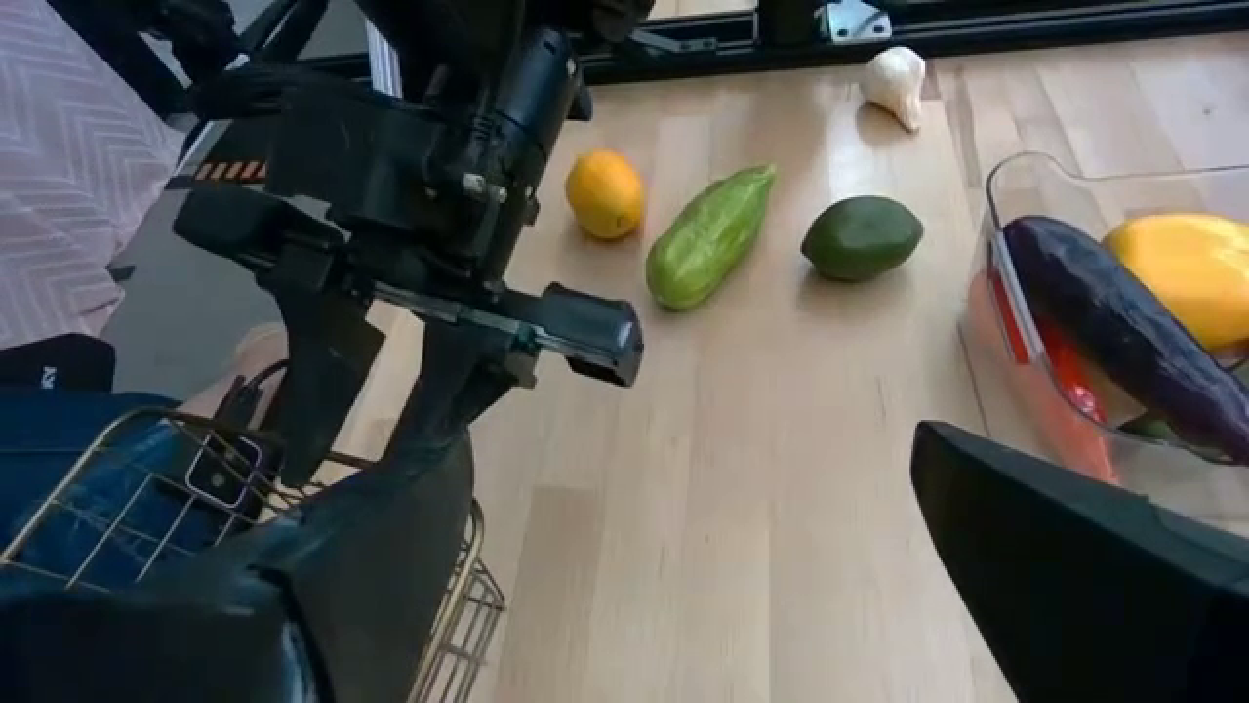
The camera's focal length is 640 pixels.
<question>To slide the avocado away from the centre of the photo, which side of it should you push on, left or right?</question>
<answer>Left.</answer>
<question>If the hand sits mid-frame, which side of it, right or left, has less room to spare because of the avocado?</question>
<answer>Right.</answer>
